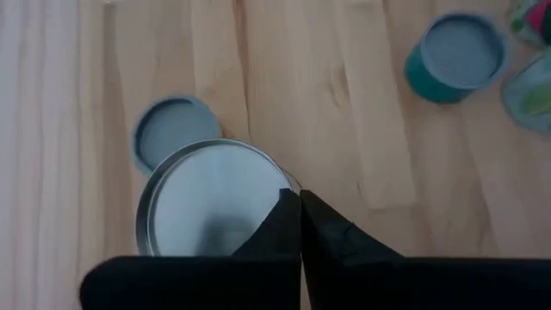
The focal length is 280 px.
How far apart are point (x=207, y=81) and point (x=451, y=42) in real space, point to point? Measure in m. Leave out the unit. 0.208
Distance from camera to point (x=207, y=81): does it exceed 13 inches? No.
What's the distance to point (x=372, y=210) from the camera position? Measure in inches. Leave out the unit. 9.0
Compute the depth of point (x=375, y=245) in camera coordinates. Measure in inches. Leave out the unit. 2.5
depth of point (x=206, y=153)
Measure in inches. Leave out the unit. 4.5
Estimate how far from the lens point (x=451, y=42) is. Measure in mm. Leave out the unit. 217
